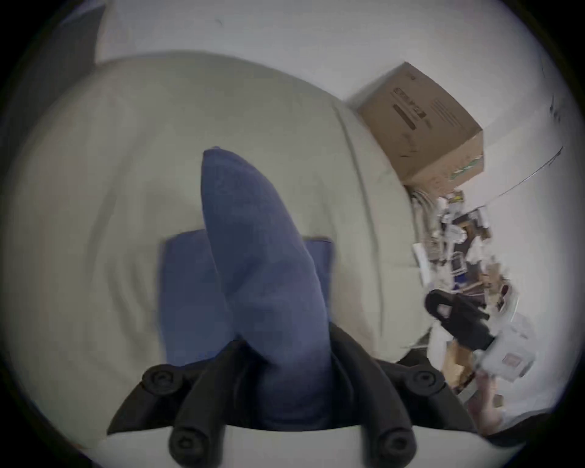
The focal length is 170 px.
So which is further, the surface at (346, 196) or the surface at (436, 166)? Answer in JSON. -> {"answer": "surface at (436, 166)"}
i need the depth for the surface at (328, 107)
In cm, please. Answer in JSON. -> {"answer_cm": 56.1}
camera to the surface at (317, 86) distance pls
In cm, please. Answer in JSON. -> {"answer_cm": 67.1}
